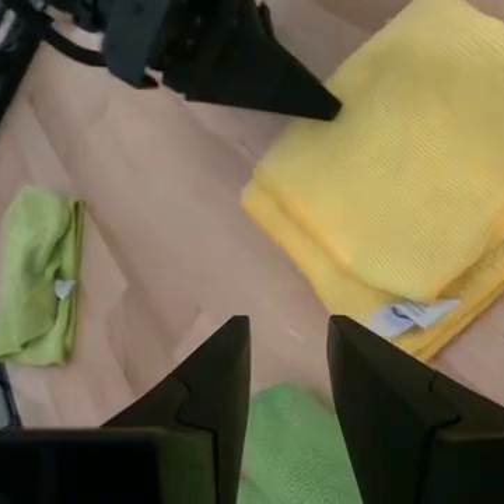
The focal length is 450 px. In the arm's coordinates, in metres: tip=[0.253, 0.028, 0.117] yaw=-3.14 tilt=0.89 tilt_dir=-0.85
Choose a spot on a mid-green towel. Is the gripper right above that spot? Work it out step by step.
Mid-green towel: pixel (290, 434)
Going straight down, the gripper lands at: (456, 354)
Offset right in the picture: about -0.078 m
Offset up in the picture: about -0.038 m
Picture right, in the arm's axes = (cos(yaw), sin(yaw)) = (cos(-3.14), sin(-3.14)) = (-1.000, -0.002)
Picture up, in the arm's axes = (-sin(yaw), cos(yaw)) = (0.002, -1.000)
Move = offset right * picture right + offset up * picture up = -0.078 * (-1.000, -0.002) + (-0.038) * (0.002, -1.000) = (0.078, 0.038) m
Target = tip + move = (0.253, 0.028) + (0.078, 0.038) = (0.331, 0.066) m
Distance to move = sqrt(0.078^2 + 0.038^2) = 0.087 m
Lined up (within 0.02 m)? 0.087 >= 0.02, so no
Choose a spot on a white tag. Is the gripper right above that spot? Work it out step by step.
White tag: pixel (410, 315)
Going straight down, the gripper lands at: (456, 354)
Offset right in the picture: about -0.016 m
Offset up in the picture: about 0.018 m
Picture right, in the arm's axes = (cos(yaw), sin(yaw)) = (cos(-3.14), sin(-3.14)) = (-1.000, -0.002)
Picture up, in the arm's axes = (-sin(yaw), cos(yaw)) = (0.002, -1.000)
Move = offset right * picture right + offset up * picture up = -0.016 * (-1.000, -0.002) + 0.018 * (0.002, -1.000) = (0.016, -0.018) m
Target = tip + move = (0.253, 0.028) + (0.016, -0.018) = (0.269, 0.010) m
Distance to move = sqrt(0.016^2 + (-0.018)^2) = 0.024 m
Lined up (within 0.02 m)? 0.024 >= 0.02, so no
